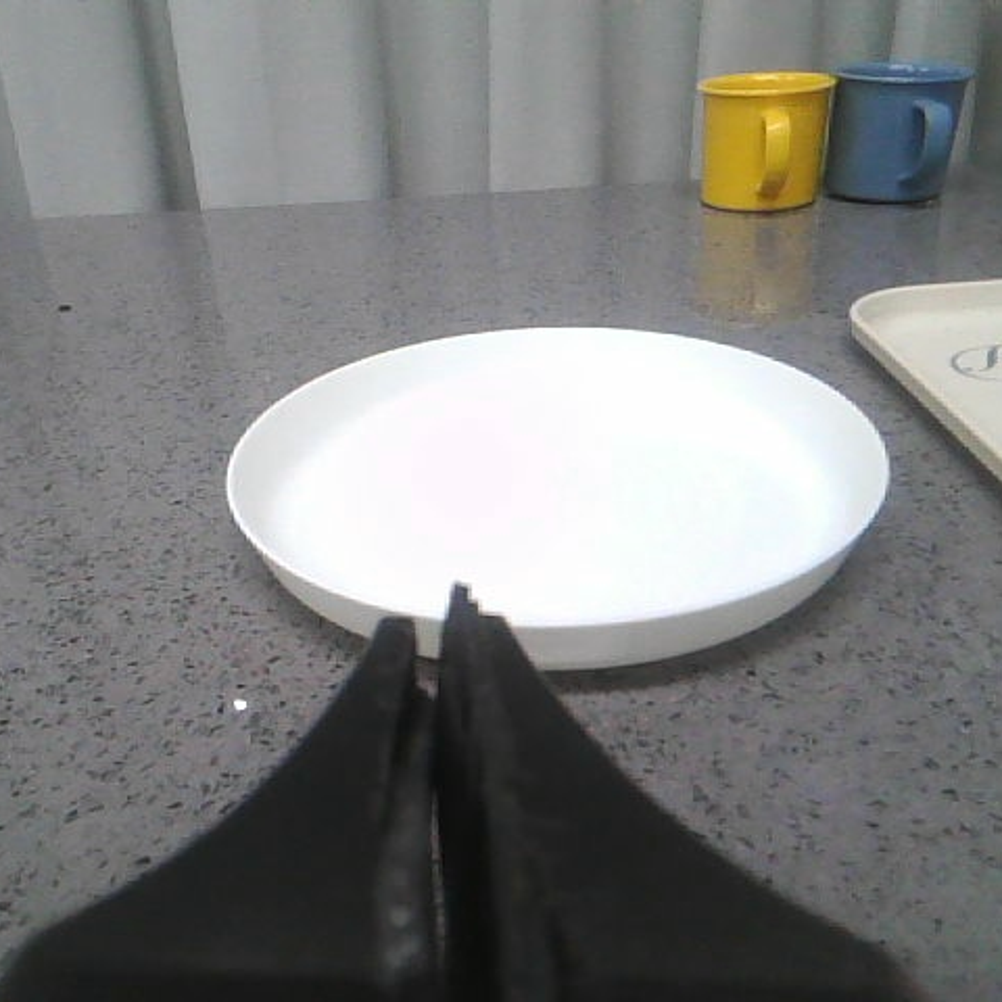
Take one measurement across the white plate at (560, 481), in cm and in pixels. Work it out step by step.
True size ≈ 16.8 cm
Edge pixels: (226, 498), (884, 498)
Apparent size = 884 − 226 = 658 px
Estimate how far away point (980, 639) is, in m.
0.23
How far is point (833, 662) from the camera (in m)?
0.23
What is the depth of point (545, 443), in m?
0.34
